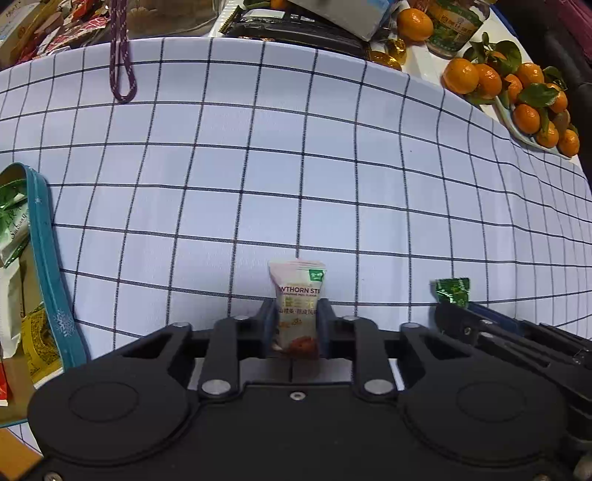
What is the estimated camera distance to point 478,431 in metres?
0.038

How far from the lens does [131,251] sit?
0.167m

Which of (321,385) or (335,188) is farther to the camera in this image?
(335,188)

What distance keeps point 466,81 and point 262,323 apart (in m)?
0.304

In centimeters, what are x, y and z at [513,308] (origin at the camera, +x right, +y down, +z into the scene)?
(19.8, 6.2, 19.3)

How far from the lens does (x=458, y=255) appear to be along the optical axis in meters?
0.198

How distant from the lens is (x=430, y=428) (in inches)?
1.67

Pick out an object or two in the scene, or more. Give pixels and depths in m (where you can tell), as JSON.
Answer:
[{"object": "green candy", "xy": [452, 291], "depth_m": 0.175}, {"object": "blue tin", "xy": [51, 281]}, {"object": "checked cloth", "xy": [296, 166], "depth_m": 0.197}, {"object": "white hawthorn strip packet", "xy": [298, 307], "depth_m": 0.146}]

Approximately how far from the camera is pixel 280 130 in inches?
7.85

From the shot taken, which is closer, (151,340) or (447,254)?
(151,340)

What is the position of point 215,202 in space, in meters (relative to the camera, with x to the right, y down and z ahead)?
(-0.058, -0.027, 0.183)

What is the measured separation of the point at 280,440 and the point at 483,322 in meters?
0.133

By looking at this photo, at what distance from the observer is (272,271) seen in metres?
0.170

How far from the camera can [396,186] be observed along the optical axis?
20.4 cm

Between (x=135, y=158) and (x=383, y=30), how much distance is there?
0.273m

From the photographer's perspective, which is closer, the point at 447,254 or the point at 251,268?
the point at 251,268

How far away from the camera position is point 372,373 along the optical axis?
6.5 cm

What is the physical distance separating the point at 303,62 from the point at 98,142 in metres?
0.180
